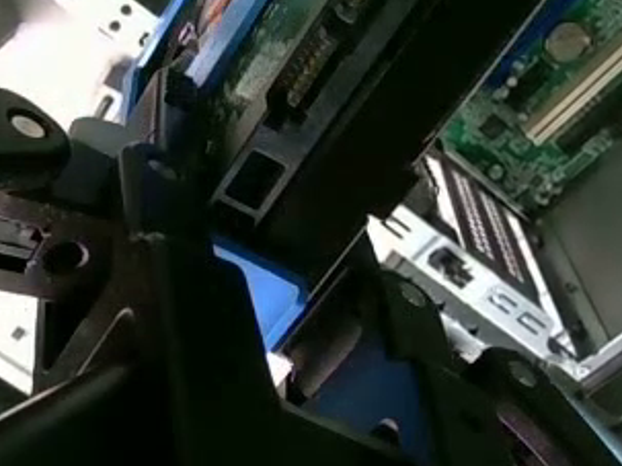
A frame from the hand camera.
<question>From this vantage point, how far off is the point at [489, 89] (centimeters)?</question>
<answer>Close to 44.4 cm.</answer>
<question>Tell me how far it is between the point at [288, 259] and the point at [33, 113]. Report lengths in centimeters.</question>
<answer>Close to 4.8 cm.</answer>
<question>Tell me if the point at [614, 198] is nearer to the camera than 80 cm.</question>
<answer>yes</answer>
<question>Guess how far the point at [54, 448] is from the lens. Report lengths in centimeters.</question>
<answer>Somewhere near 7.2 cm.</answer>
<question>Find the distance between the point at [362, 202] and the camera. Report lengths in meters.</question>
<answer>Somewhere near 0.132 m.</answer>
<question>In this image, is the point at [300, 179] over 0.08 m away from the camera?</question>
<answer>yes</answer>
